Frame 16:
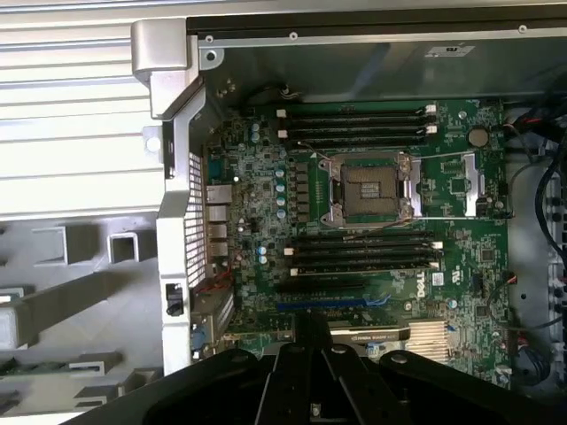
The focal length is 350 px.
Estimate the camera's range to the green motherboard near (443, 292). 36.3 cm
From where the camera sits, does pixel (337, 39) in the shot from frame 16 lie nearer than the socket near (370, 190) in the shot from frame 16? yes
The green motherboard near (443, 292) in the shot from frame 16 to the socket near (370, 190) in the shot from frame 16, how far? 13.2 cm
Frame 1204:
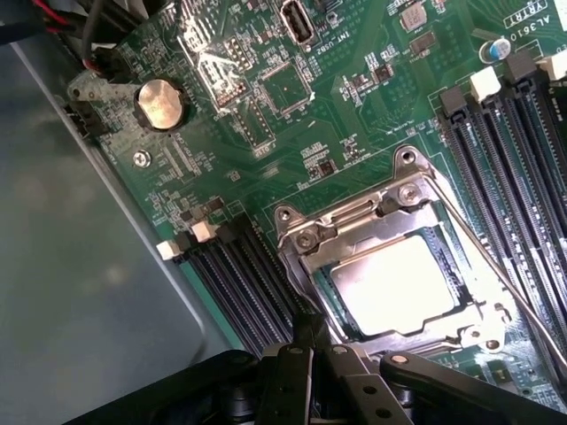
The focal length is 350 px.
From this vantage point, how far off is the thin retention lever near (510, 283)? 14.3 cm
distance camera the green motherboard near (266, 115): 14.2 cm
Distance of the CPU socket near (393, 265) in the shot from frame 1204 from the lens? 14.5 cm
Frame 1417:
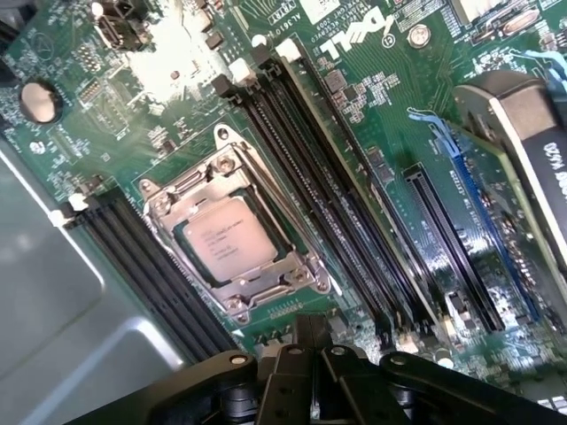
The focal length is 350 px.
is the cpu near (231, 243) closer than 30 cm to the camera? yes
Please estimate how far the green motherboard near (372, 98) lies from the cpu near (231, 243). 9.8 cm
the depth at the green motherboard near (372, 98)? 14.8 cm
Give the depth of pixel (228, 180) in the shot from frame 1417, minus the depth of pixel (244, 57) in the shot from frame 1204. 3.4 cm
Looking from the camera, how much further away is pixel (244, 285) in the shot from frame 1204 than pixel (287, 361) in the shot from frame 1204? 7.1 cm
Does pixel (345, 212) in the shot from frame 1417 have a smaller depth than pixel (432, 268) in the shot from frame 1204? no
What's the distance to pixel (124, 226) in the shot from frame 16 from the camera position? 37.1 cm
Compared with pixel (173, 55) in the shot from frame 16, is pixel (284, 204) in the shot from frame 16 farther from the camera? yes
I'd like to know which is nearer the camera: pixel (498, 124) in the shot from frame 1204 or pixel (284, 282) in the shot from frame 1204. pixel (498, 124) in the shot from frame 1204
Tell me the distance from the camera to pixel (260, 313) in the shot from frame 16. 36.2 cm
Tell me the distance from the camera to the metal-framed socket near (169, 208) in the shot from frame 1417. 18.6 cm
